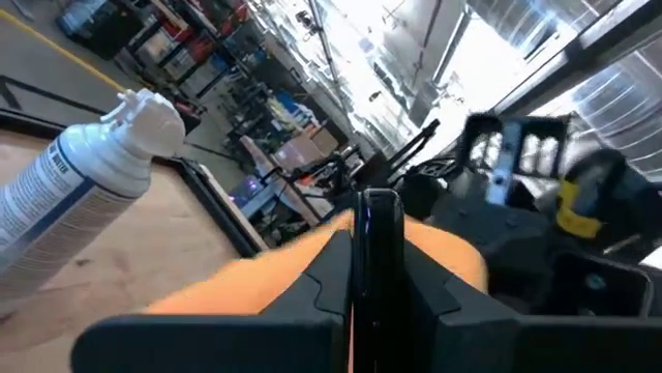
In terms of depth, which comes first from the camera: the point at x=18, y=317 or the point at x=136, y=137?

The point at x=136, y=137 is closer to the camera.

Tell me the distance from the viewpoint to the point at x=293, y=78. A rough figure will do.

16 feet or so.

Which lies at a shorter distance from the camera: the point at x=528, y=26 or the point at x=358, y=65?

The point at x=528, y=26, I think.

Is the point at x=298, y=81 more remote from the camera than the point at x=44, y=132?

Yes

